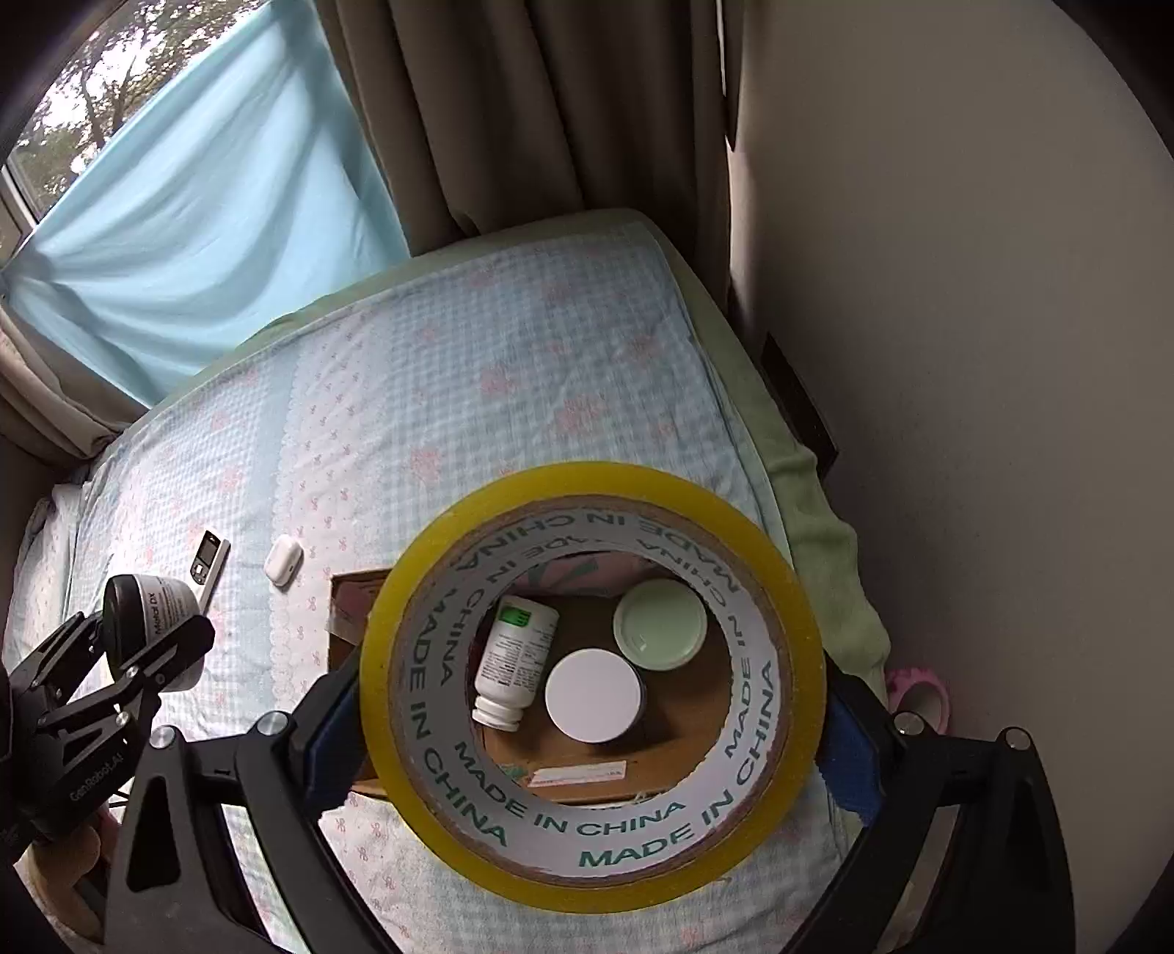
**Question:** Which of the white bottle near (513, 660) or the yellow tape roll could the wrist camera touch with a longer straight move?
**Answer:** the white bottle

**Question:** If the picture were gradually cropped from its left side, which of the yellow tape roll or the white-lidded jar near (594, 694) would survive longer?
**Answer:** the yellow tape roll

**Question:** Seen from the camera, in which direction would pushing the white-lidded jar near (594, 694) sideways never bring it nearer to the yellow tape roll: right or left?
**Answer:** left

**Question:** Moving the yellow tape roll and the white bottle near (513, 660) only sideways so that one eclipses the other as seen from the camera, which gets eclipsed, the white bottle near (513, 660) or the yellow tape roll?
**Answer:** the white bottle

